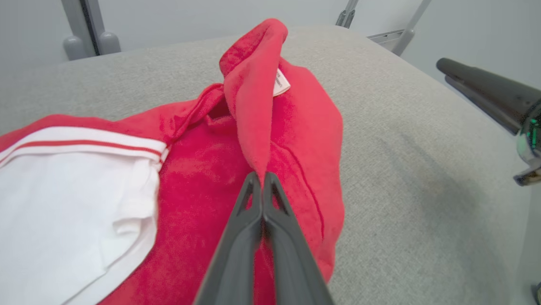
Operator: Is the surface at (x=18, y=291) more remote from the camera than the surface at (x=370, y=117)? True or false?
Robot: False
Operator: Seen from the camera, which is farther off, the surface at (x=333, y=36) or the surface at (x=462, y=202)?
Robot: The surface at (x=333, y=36) is further away.
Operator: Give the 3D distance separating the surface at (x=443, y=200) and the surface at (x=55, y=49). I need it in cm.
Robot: ~70.1 cm
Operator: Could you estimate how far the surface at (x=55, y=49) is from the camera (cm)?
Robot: Close to 45.2 cm.
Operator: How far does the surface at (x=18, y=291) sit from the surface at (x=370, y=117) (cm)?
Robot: I get 36.5 cm.
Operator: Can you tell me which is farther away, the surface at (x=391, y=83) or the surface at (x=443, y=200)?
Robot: It's the surface at (x=391, y=83).
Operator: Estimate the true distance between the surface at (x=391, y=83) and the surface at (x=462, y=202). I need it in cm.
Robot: 24.1 cm
